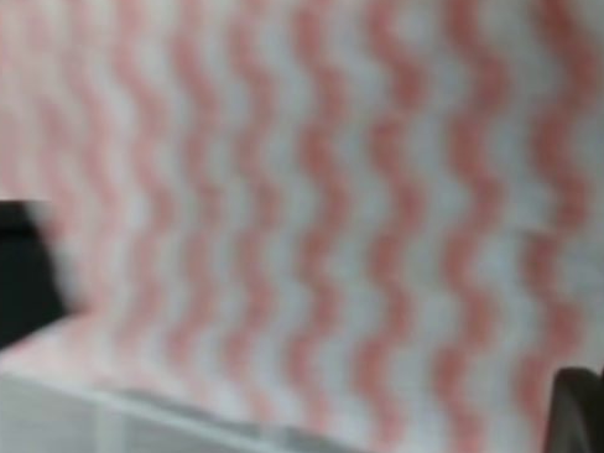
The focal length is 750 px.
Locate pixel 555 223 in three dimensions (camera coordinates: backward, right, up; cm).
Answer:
(-13.6, 4.6, 0.1)

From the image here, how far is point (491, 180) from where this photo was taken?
5.51 inches

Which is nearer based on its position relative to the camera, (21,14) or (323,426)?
(323,426)

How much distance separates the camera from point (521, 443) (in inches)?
5.67

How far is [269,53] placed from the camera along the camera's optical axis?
0.508 ft

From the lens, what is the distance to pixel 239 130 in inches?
6.24

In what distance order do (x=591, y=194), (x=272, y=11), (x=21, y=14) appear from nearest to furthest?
(x=591, y=194) < (x=272, y=11) < (x=21, y=14)

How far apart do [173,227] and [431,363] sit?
63 millimetres

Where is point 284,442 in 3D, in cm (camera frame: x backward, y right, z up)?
(-17.0, -0.4, -4.9)

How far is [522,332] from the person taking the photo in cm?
14.1

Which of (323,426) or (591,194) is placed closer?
(591,194)

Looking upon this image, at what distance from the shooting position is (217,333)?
158 millimetres

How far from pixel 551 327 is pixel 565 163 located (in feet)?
0.099

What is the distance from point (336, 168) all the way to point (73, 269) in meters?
0.073

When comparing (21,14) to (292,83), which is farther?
(21,14)

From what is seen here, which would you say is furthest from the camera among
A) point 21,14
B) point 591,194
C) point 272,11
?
point 21,14

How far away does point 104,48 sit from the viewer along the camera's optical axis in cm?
17.4

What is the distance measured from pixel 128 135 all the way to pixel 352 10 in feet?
0.194

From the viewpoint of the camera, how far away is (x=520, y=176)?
13.8 centimetres

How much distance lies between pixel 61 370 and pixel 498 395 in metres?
0.100

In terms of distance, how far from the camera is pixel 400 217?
0.485 feet

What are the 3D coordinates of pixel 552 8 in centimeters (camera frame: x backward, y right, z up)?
(-13.1, 4.3, 3.7)
